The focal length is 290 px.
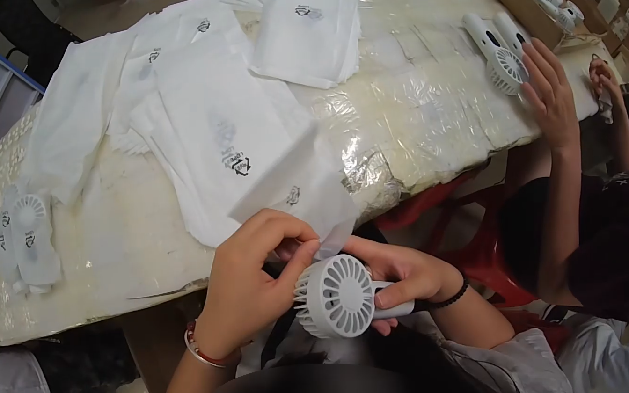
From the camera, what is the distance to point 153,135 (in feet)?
0.970

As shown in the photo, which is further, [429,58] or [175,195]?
[429,58]

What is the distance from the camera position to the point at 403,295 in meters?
0.225

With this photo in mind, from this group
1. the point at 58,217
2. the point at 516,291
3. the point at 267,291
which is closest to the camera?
the point at 267,291

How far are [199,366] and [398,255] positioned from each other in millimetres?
226

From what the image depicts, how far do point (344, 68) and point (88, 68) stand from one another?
0.353 metres

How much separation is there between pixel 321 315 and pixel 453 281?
0.173 meters

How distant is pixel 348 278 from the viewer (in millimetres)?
207

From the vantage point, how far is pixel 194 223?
0.284m

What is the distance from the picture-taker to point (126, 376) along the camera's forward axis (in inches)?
23.87

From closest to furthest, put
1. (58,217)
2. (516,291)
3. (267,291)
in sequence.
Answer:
(267,291)
(58,217)
(516,291)

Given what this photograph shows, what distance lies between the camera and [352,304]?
0.200m

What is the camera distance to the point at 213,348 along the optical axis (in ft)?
0.697

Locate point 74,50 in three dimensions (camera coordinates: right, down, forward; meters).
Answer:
(-0.369, -0.242, 0.292)

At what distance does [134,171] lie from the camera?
29.8 centimetres

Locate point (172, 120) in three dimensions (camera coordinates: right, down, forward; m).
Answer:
(-0.160, -0.089, 0.293)

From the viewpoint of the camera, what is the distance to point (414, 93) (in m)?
0.314

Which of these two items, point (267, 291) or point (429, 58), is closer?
point (267, 291)

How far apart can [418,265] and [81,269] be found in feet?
1.294

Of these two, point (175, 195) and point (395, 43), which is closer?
point (175, 195)

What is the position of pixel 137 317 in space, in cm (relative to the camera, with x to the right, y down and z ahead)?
(-44.4, 31.9, 59.0)

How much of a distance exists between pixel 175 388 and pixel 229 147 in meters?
0.288

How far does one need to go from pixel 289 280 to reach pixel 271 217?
0.053 metres
